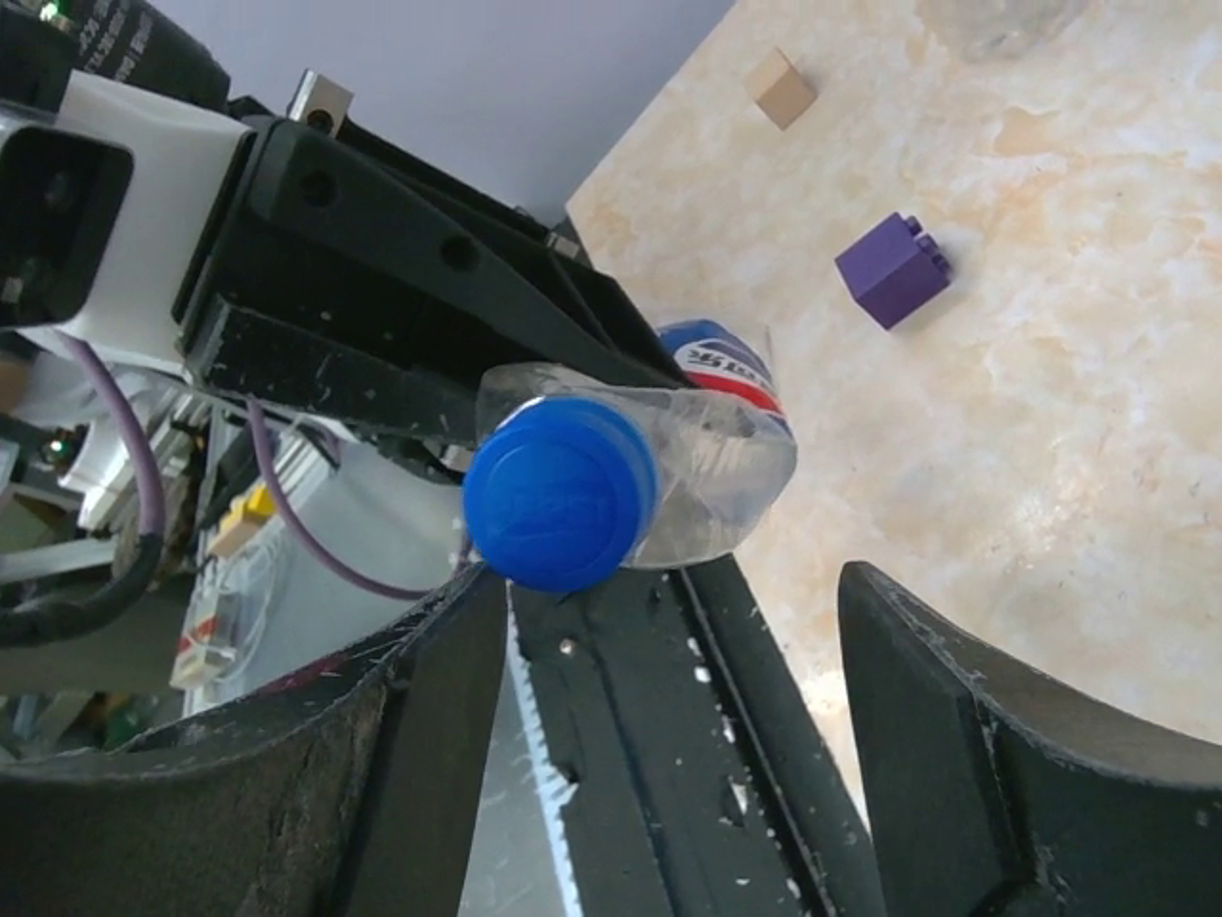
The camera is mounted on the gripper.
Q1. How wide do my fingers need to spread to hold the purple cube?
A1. Approximately 43 mm.

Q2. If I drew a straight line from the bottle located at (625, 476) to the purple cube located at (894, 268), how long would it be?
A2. Around 291 mm.

